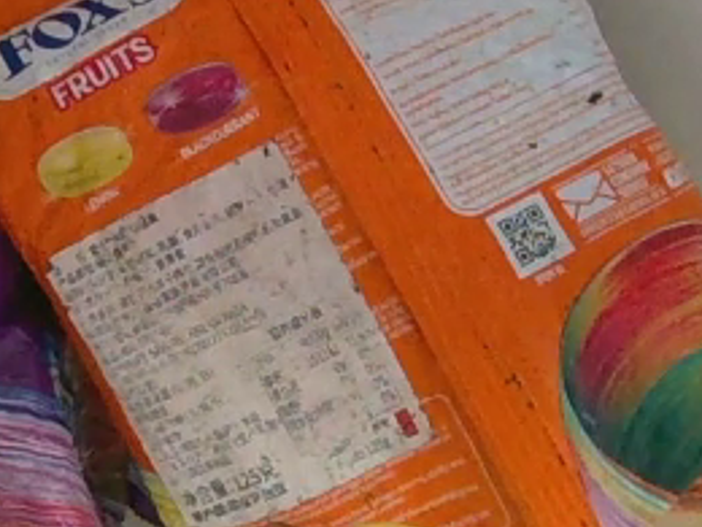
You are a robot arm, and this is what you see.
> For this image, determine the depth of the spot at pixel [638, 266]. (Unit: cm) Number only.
19.7
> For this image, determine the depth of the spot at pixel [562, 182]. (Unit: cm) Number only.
19.8
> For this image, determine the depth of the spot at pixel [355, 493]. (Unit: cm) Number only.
19.4
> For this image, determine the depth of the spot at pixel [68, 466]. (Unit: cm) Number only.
19.3
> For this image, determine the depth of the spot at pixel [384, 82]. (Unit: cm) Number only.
19.4
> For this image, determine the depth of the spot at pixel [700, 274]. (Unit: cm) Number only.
20.0
